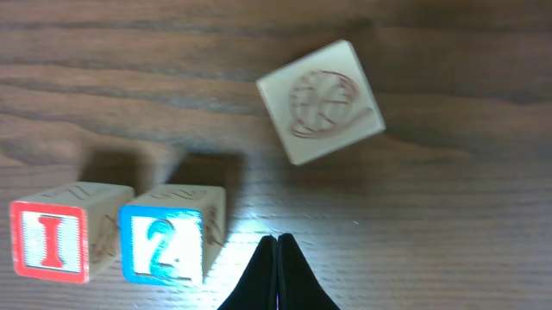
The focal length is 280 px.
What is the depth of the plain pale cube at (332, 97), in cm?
8.5
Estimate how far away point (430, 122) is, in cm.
11.2
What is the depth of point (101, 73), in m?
0.123
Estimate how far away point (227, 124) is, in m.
0.121
